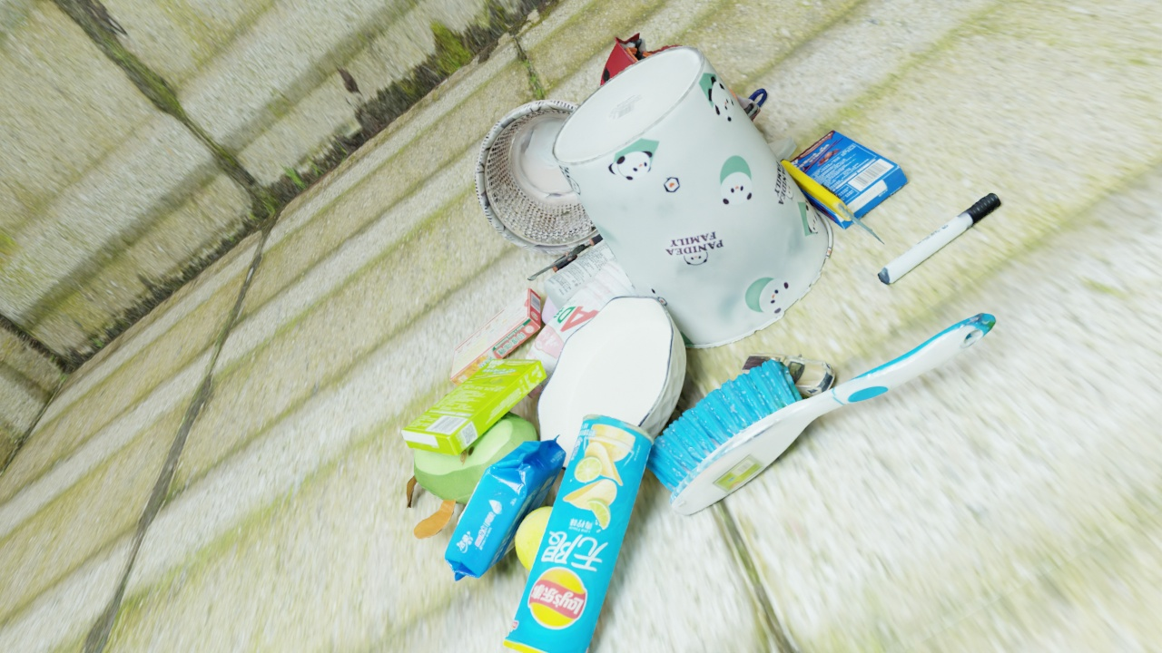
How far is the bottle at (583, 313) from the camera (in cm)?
103.3
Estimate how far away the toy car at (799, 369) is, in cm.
78.0
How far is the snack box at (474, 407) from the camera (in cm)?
93.0
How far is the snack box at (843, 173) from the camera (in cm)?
96.2
